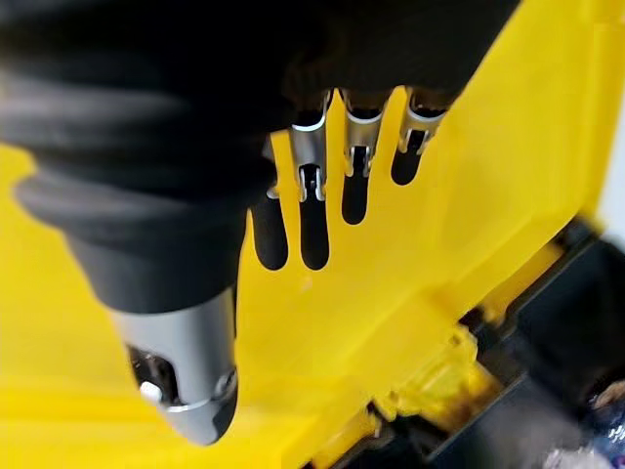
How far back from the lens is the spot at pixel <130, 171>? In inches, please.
1.8
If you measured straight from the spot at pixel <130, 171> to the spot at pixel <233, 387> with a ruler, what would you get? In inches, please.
2.1
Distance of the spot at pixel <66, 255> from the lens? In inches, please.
5.4
